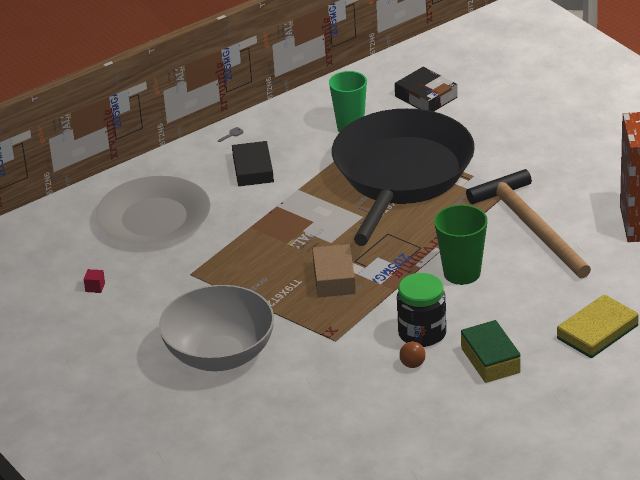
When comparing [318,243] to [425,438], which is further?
[318,243]

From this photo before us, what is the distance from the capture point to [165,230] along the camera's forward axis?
12.581 ft

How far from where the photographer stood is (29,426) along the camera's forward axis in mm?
3471

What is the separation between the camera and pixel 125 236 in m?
3.811

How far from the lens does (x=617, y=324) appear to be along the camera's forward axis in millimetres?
3545

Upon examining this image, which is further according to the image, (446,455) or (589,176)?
(589,176)

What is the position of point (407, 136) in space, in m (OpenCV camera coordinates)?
(0.150, -0.178, 4.007)

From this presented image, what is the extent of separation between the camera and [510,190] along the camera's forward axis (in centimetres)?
383.1

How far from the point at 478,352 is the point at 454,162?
539mm

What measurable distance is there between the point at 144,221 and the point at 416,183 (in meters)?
0.457

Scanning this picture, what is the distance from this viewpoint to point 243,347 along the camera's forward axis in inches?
141.07

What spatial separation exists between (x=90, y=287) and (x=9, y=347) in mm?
175

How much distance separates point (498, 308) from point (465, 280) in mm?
79

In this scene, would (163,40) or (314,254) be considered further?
(163,40)

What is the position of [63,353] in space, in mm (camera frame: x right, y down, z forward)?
(-396, 175, 3602)

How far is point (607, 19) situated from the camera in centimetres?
582.7

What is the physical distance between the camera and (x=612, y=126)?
400.9 cm

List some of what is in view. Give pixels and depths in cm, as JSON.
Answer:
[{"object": "box", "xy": [252, 163], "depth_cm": 393.8}, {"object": "cup", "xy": [461, 242], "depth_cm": 361.9}]
